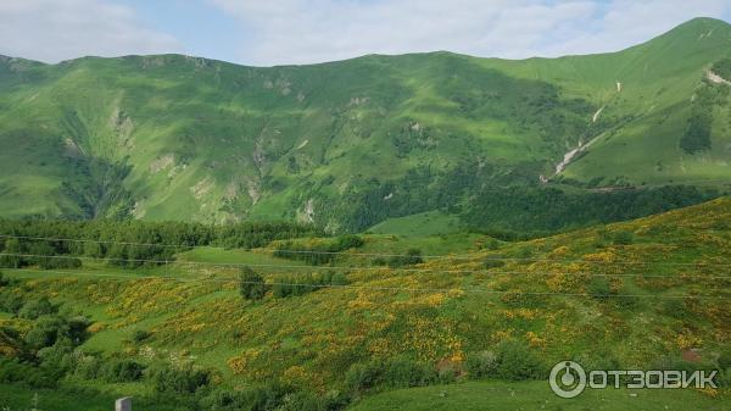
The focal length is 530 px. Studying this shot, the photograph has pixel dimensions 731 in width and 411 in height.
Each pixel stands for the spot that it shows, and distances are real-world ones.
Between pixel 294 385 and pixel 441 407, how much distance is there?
17342 mm

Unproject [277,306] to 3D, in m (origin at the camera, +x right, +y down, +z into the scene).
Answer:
(-12.19, 13.95, 73.69)

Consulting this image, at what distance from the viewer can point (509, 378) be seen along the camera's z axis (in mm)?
44938

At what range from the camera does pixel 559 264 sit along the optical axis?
217 feet

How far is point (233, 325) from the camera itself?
70062 mm

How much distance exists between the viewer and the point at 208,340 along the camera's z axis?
67.1 metres

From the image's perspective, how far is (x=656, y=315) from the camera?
5103 cm

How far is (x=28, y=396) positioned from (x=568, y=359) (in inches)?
1692

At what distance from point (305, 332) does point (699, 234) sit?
5224cm

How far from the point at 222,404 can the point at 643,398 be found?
35293 millimetres

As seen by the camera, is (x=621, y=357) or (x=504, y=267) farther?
(x=504, y=267)

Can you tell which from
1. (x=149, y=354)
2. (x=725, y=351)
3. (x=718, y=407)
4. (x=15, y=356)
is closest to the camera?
(x=718, y=407)

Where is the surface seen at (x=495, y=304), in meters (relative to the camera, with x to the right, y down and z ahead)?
(14.18, 10.78, 58.34)

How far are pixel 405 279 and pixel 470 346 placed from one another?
80.6ft

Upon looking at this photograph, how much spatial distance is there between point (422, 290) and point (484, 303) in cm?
836

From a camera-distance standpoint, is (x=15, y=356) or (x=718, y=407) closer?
(x=718, y=407)

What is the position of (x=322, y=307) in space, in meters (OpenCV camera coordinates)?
(-5.57, 13.19, 68.81)

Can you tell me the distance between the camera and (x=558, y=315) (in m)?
53.5

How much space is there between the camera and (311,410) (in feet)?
148

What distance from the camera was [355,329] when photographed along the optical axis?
59.3m

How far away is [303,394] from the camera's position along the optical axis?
48688 millimetres

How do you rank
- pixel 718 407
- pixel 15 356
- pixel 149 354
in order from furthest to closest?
pixel 149 354, pixel 15 356, pixel 718 407

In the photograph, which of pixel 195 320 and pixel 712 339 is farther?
pixel 195 320
